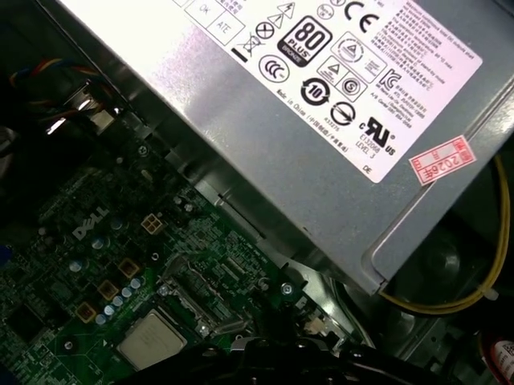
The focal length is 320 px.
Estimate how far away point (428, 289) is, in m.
0.221
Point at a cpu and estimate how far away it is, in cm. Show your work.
Position in the image: (151, 339)
Opposite edges: (131, 363), (170, 324)
Span in pixels = √((170 - 131)² + (363 - 324)²) = 55 px
Real span ≈ 3.3 cm
Depth = focal length × real span / span in pixels = 320 × 3.3 / 55 = 19.2 cm
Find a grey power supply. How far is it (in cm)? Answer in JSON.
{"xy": [281, 120], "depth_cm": 7.4}
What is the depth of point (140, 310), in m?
0.199
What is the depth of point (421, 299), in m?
0.220
